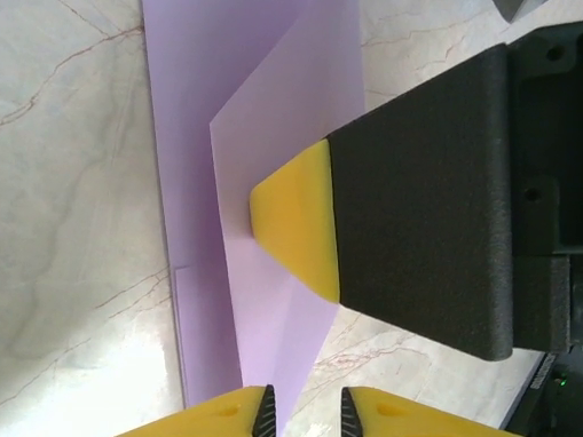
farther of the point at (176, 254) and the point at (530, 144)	The point at (176, 254)
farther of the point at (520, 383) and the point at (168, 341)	The point at (520, 383)
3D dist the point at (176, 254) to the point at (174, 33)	2.5in
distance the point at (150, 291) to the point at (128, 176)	1.3in
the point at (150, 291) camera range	4.9in
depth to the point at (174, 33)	5.2in
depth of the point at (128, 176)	4.8in
